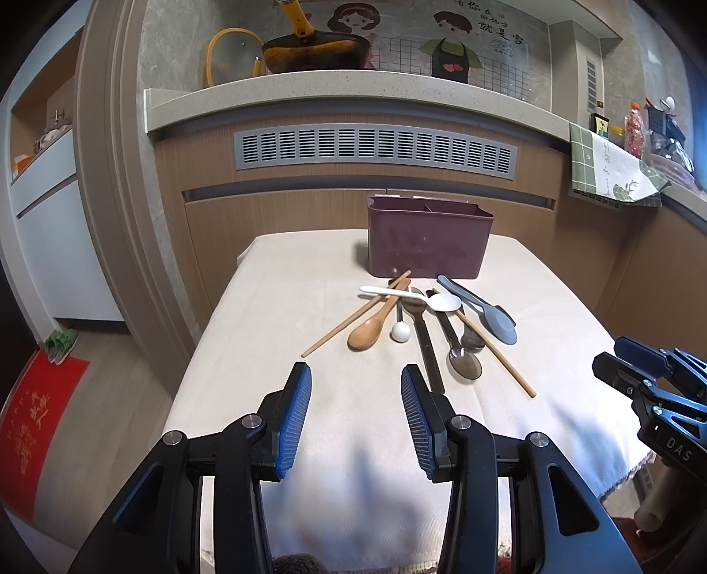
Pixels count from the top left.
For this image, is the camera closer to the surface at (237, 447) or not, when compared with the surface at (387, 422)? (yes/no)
Yes
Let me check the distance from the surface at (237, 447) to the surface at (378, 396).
0.189m
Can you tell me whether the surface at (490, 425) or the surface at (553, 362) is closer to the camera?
The surface at (490, 425)
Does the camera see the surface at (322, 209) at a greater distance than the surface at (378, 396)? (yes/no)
Yes
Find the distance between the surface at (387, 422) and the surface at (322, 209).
0.436m
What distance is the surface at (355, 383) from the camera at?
0.250m
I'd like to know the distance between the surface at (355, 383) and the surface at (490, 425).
0.134m
